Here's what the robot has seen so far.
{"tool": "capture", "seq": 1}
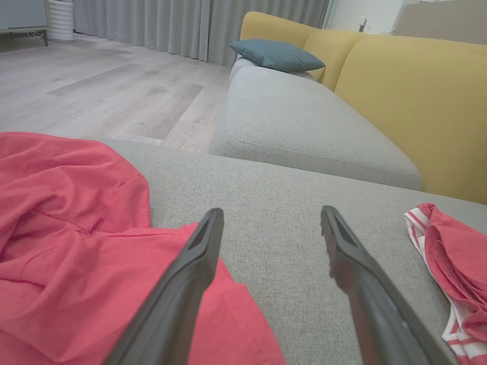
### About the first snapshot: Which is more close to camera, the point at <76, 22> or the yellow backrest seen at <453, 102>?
The yellow backrest seen at <453, 102>.

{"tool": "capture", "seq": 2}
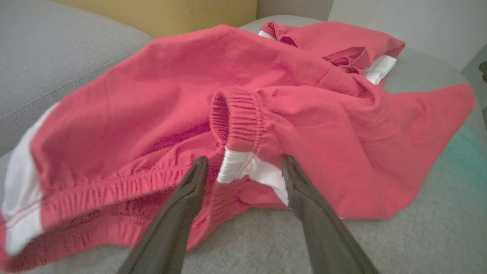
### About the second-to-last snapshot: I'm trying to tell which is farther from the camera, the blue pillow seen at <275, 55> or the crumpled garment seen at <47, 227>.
The blue pillow.

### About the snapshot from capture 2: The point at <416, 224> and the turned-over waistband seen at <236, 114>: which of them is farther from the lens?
The point at <416, 224>.

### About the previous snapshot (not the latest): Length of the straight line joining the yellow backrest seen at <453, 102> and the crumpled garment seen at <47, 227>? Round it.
Approximately 33 in.

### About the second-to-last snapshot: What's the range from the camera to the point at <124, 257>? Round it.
Approximately 7 in.

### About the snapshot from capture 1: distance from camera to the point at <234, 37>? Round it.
Approximately 129 in.

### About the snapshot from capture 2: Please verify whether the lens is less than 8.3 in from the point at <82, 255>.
Yes.

